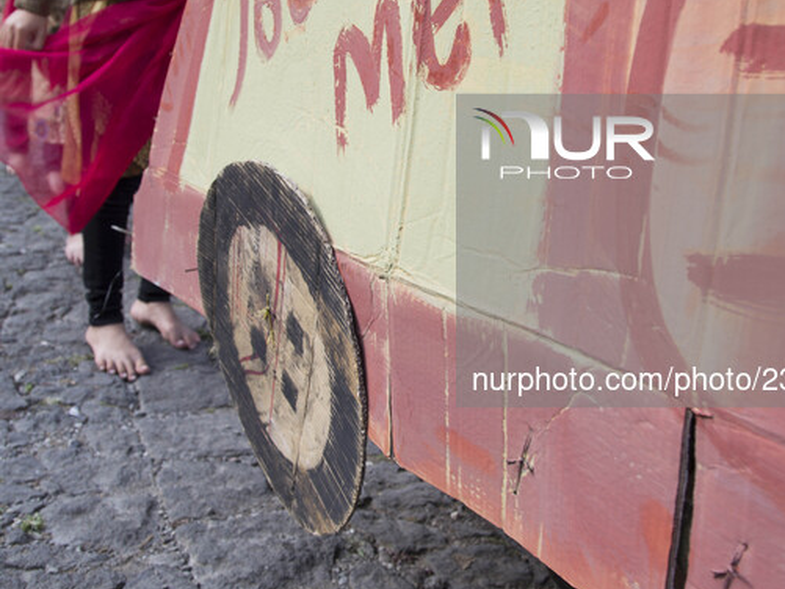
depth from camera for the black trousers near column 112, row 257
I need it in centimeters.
237.1 cm.
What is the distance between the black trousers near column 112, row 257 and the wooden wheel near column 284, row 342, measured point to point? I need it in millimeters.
971 mm.
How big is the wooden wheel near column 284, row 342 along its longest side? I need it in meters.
0.473 m.
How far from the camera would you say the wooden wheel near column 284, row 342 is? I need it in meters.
1.525 m.
